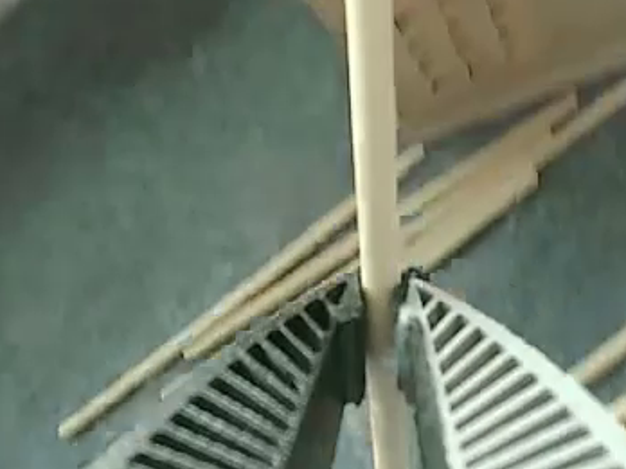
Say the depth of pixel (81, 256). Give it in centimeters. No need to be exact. Somewhere near 39 centimeters.
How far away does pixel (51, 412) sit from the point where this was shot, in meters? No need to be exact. I'd say 0.37 meters.
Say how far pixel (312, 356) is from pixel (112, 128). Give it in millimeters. Just about 322 millimeters.
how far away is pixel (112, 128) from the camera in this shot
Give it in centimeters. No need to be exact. I'd say 41 centimeters.
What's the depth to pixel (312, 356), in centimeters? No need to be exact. Somewhere near 11 centimeters.
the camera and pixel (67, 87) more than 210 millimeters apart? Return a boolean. true
